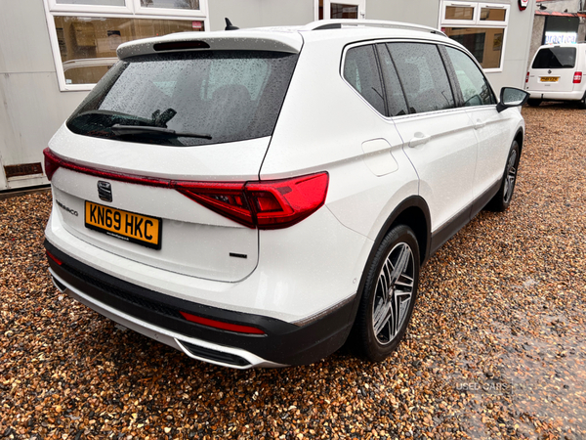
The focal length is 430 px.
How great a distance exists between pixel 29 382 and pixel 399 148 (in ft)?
7.72

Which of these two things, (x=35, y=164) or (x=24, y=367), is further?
(x=35, y=164)

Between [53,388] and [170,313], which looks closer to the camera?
[170,313]

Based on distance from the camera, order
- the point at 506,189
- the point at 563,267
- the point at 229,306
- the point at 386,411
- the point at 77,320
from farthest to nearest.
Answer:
the point at 506,189
the point at 563,267
the point at 77,320
the point at 386,411
the point at 229,306

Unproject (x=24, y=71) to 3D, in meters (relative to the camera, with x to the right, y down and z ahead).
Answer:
(-3.25, -1.80, 5.26)

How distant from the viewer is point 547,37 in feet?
62.3

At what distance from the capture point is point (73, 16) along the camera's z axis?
5.45m

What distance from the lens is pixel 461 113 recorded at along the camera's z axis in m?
3.14

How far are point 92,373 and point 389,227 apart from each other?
1.82 metres

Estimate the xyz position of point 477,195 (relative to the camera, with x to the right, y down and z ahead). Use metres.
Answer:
(1.53, -0.21, 3.59)

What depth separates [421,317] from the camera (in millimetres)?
2957

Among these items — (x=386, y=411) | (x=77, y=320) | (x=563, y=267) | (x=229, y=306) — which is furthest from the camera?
(x=563, y=267)

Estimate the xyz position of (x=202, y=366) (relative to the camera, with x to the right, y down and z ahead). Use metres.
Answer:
(-0.52, 0.83, 2.47)

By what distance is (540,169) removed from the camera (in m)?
7.02

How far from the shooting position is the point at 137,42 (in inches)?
88.9

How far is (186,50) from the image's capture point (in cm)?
205

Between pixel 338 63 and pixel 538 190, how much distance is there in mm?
5017

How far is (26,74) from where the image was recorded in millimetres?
5277

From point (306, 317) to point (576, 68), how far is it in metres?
15.3

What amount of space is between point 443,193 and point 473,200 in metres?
0.81

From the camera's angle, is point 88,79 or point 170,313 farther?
point 88,79

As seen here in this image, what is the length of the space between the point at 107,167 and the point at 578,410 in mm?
2533

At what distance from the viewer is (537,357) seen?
2.55m
